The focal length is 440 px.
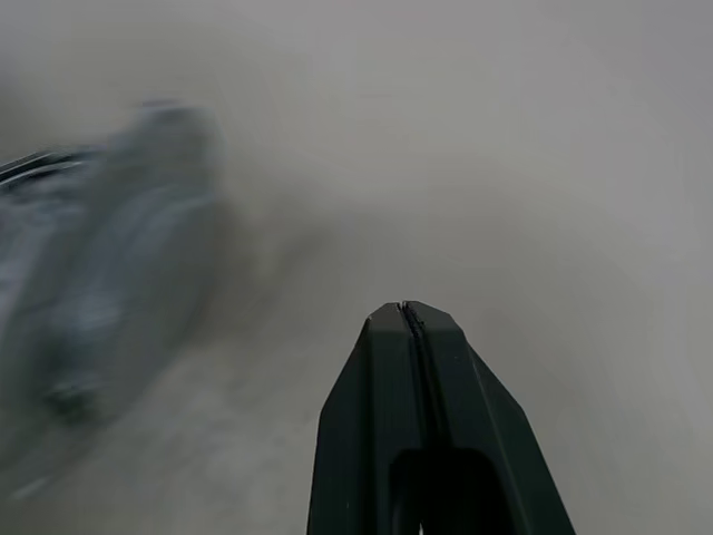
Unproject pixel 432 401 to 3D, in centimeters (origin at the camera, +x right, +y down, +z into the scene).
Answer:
(1.2, 1.9, 6.3)

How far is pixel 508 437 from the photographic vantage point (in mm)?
60

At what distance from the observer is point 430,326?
7.5cm

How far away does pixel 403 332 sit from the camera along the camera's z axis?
0.244ft

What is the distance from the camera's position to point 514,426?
0.202ft

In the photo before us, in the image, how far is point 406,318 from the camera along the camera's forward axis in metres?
0.08

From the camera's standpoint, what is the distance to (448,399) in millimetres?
61

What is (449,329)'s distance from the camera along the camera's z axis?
7.4 centimetres

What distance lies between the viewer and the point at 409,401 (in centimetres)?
6.2

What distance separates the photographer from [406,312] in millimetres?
86
